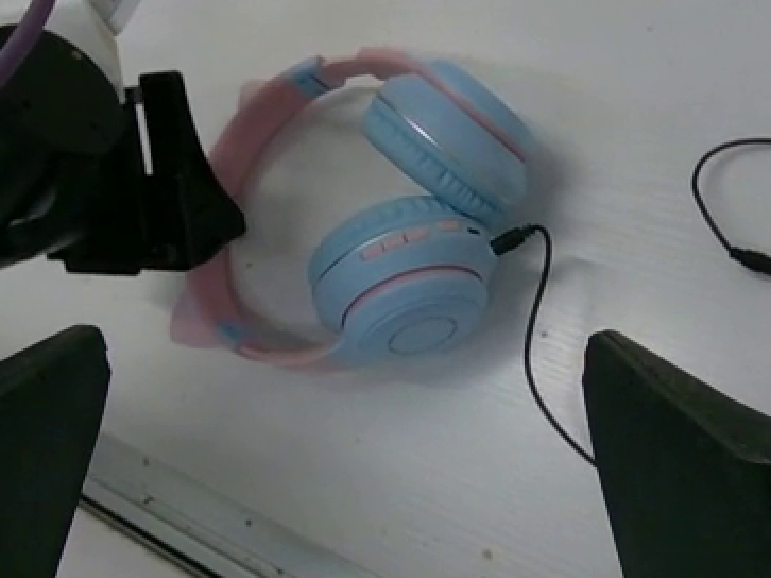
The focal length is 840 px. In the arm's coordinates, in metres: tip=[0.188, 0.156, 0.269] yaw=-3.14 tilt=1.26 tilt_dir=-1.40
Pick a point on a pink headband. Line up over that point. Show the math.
Pink headband: pixel (211, 315)
Spot straight below the gripper: (641, 462)
Gap right in the image ≈ -0.223 m
Gap up in the image ≈ 0.086 m
Image right, in the arm's axes = (cos(yaw), sin(yaw)) = (cos(-3.14), sin(-3.14)) = (-1.000, -0.002)
Image up, in the arm's axes = (-sin(yaw), cos(yaw)) = (0.002, -1.000)
Move = gap right * image right + gap up * image up = -0.223 * (-1.000, -0.002) + 0.086 * (0.002, -1.000) = (0.223, -0.086) m
Target = tip + move = (0.188, 0.156) + (0.223, -0.086) = (0.411, 0.070) m
Distance to move = sqrt(0.223^2 + (-0.086)^2) = 0.239 m
Lined up before the move (within 0.02 m)? 0.239 >= 0.02, so no
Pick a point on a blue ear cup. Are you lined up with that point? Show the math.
Blue ear cup: pixel (400, 277)
Spot straight below the gripper: (641, 462)
Gap right in the image ≈ -0.080 m
Gap up in the image ≈ 0.075 m
Image right, in the arm's axes = (cos(yaw), sin(yaw)) = (cos(-3.14), sin(-3.14)) = (-1.000, -0.002)
Image up, in the arm's axes = (-sin(yaw), cos(yaw)) = (0.002, -1.000)
Move = gap right * image right + gap up * image up = -0.080 * (-1.000, -0.002) + 0.075 * (0.002, -1.000) = (0.080, -0.075) m
Target = tip + move = (0.188, 0.156) + (0.080, -0.075) = (0.268, 0.081) m
Distance to move = sqrt(0.080^2 + (-0.075)^2) = 0.110 m
Lined up (within 0.02 m)? 0.110 >= 0.02, so no
